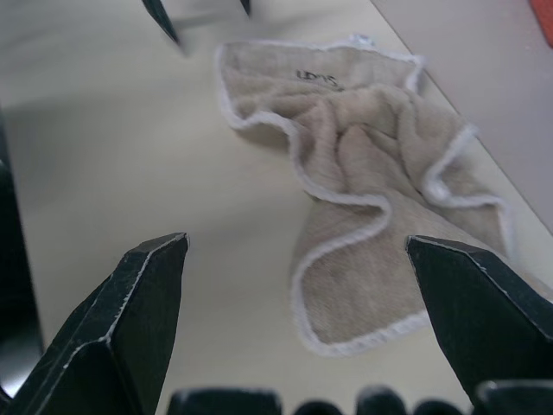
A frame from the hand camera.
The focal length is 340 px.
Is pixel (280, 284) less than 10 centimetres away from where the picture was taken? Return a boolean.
False
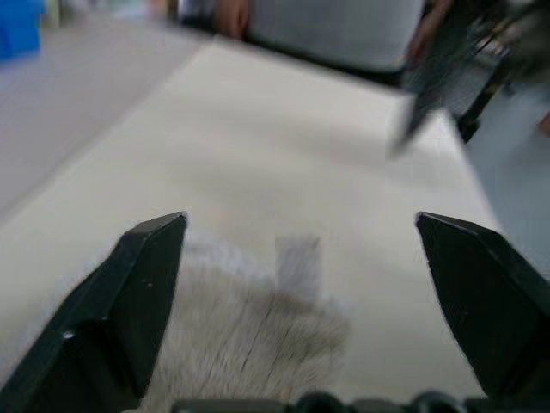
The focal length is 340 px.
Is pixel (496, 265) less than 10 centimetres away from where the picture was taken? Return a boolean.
True
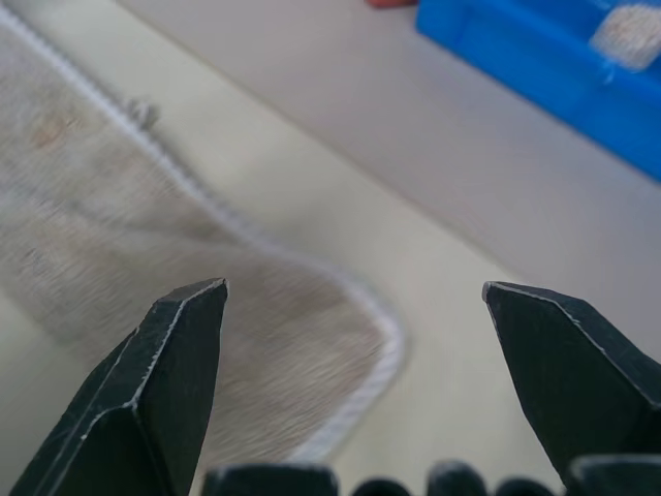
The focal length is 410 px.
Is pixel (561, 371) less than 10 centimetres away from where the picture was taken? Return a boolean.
True
